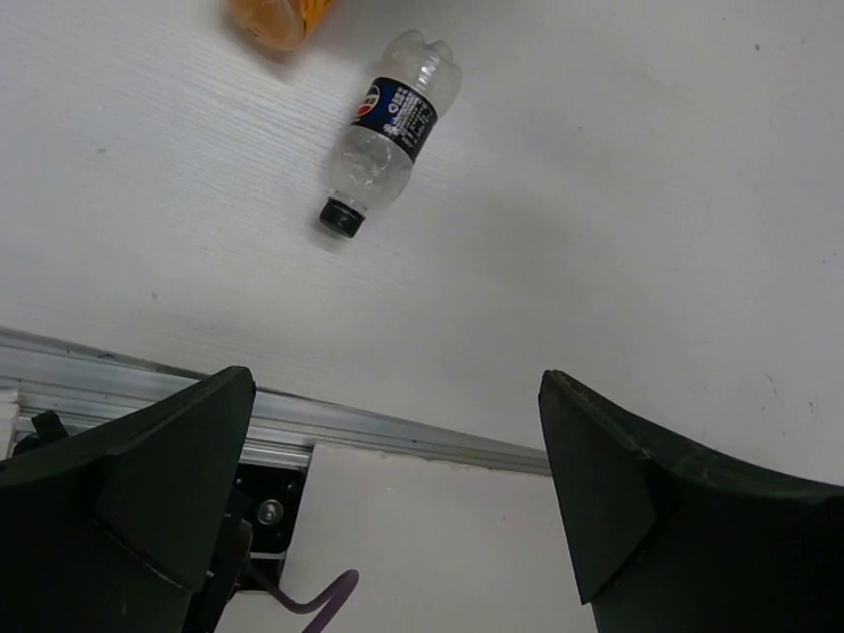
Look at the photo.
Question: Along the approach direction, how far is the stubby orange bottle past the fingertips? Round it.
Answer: 0.28 m or so.

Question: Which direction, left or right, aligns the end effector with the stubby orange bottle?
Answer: I'd say left.

